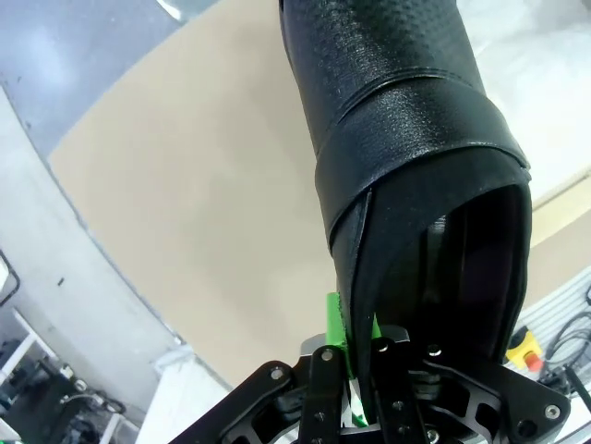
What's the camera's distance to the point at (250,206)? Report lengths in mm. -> About 388 mm
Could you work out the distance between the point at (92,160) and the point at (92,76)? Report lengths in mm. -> About 1086 mm
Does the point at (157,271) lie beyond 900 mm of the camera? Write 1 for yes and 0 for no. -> 0
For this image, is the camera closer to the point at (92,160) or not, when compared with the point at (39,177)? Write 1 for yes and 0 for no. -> 1
